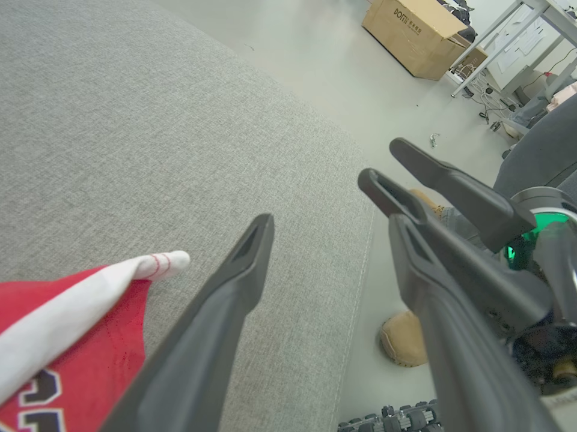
1. Distance of the pale floor at pixel (327, 72) from camera < 63 centimeters? True or false?
False
2. Work out how far the tan shoe at pixel (402, 338) is from the camera's viewpoint. Answer in a sentence.
From the viewpoint of this photo, the tan shoe at pixel (402, 338) is 57.8 centimeters away.
3. How far into the scene is the cardboard box at pixel (412, 36), counting from the camera? Answer in a sentence.
The cardboard box at pixel (412, 36) lies at roughly 172.2 centimeters from the camera.
4. What is the range offset of the spot at pixel (306, 211) behind the spot at pixel (0, 250)? Answer in a sentence.
The distance from the camera to the spot at pixel (306, 211) exceeds that to the spot at pixel (0, 250) by 11.2 centimeters.
5. How far away from the viewer does the spot at pixel (517, 102) sit? Answer in a sentence.
In camera coordinates, the spot at pixel (517, 102) has a depth of 269.7 centimeters.
6. depth from camera for the spot at pixel (306, 114)
Answer in a sentence.
The camera's distance to the spot at pixel (306, 114) comes out to 35.0 centimeters.
7. Checking: how far is the spot at pixel (534, 241) from my camera right now? Answer in a sentence.
The depth of the spot at pixel (534, 241) is 12.7 centimeters.
